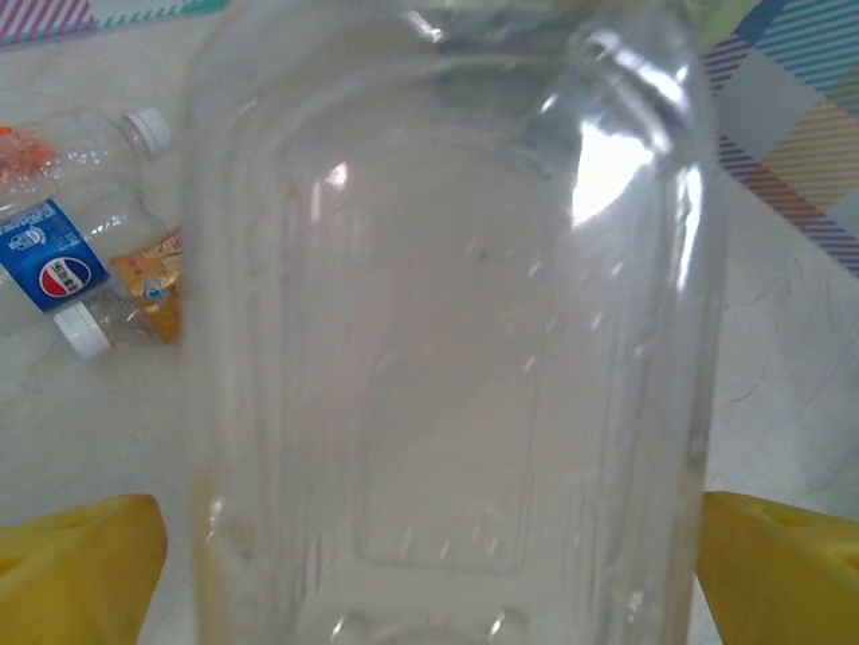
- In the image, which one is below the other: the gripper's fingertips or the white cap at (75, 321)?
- the gripper's fingertips
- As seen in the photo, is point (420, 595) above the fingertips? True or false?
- false
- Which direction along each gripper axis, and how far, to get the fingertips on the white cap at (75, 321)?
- left by 190 mm, down by 52 mm, forward by 191 mm
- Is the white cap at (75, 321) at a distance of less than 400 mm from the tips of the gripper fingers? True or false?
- true
